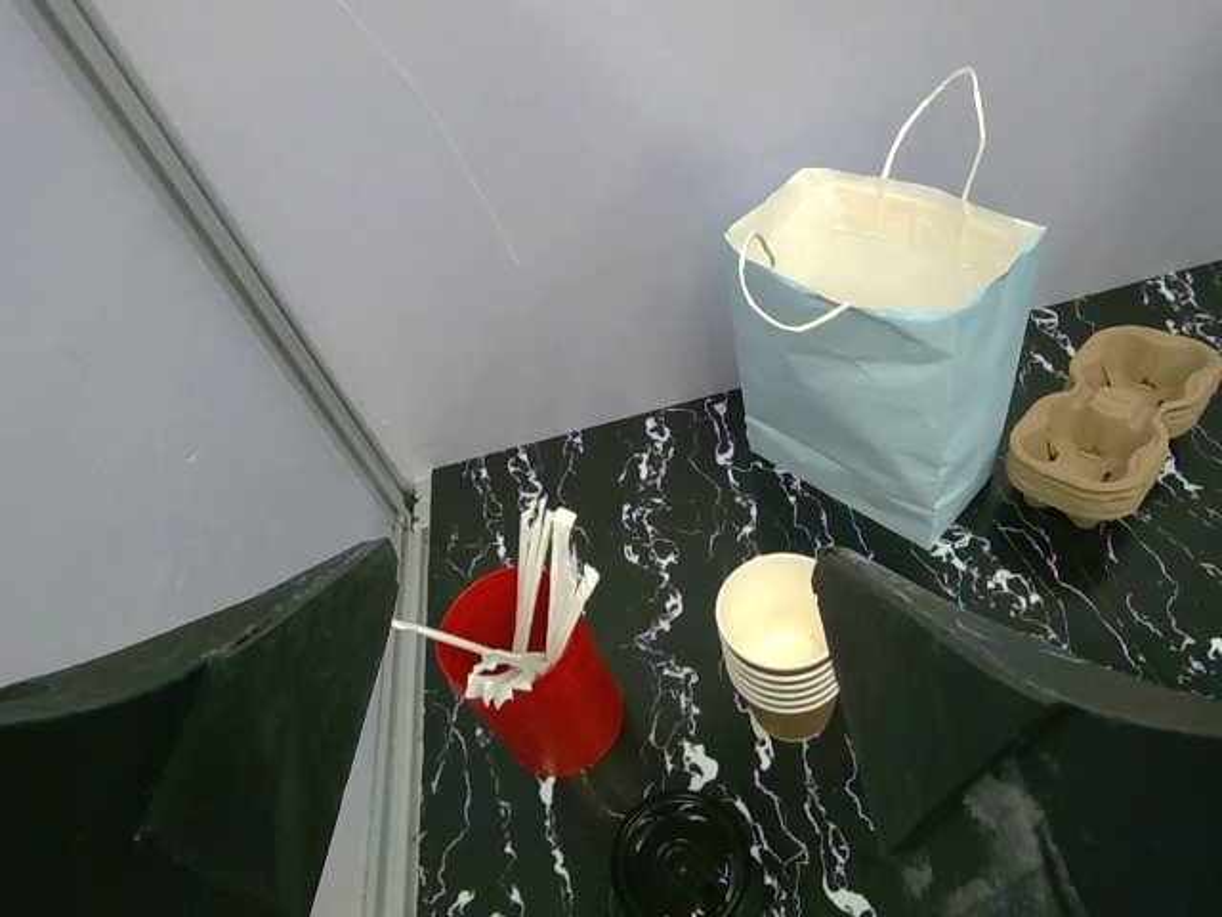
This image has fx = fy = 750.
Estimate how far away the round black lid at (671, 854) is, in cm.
46.9
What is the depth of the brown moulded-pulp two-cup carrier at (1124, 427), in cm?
61.1
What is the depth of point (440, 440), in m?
0.858
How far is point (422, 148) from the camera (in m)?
0.616
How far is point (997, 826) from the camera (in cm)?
8.0
